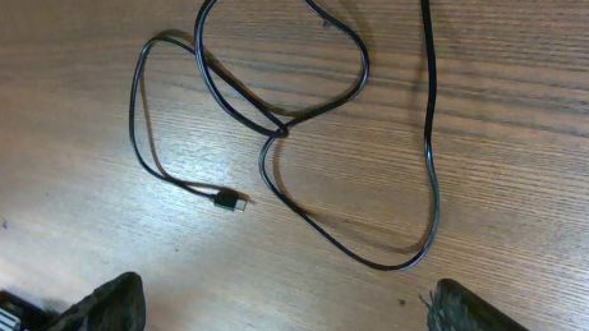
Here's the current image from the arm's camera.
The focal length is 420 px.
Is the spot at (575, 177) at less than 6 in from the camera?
No.

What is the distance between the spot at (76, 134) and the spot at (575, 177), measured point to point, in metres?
0.363 m.

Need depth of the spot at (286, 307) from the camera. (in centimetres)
31.9 cm.

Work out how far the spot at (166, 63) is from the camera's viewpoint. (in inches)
11.0 in.

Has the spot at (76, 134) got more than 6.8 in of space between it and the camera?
Yes.

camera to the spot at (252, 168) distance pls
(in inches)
11.0 in.

